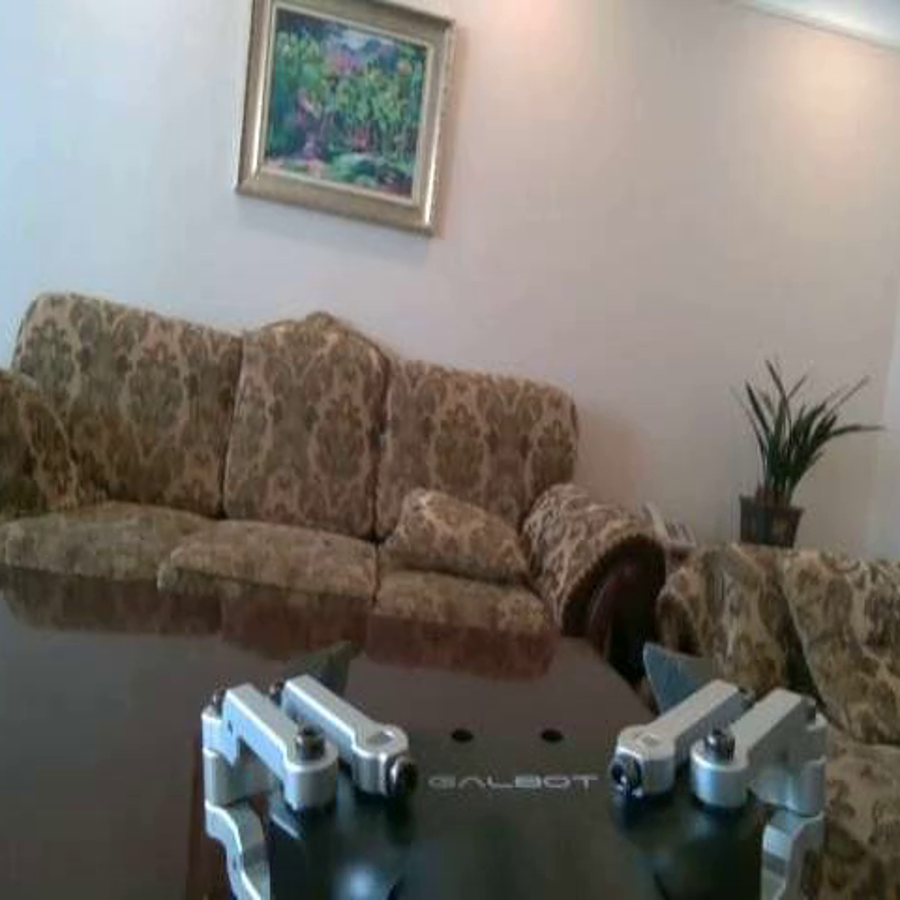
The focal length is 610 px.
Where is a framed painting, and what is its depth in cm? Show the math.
Pixel: (349, 75)
Opposite edges: (246, 100), (444, 121)
Span in pixels = sqrt((444 - 246)^2 + (121 - 100)^2) = 199 px
Actual span ≈ 79.6 cm
Distance = focal length * actual span / span in pixels = 610 * 79.6 / 199 = 244.0 cm
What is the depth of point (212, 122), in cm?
244.5
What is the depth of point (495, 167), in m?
2.601
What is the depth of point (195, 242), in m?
2.466
